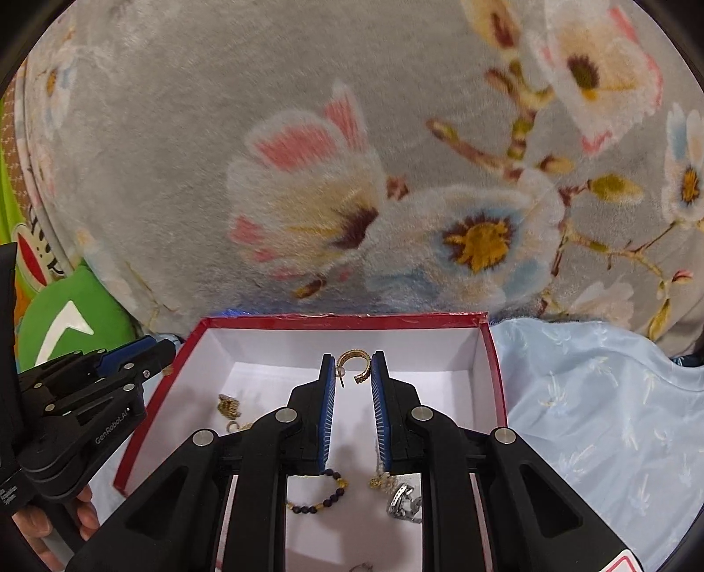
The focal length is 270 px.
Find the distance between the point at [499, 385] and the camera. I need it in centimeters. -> 17
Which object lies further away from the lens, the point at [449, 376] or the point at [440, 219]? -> point at [449, 376]
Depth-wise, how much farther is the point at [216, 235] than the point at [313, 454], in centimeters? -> 21
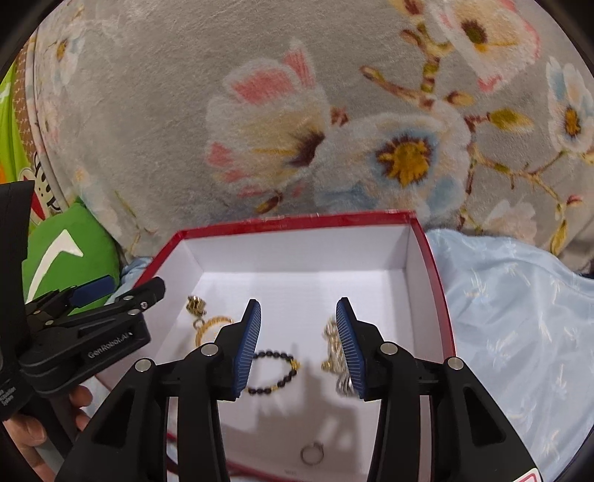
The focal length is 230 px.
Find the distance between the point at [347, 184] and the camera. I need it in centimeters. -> 28
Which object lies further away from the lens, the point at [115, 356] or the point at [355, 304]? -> point at [355, 304]
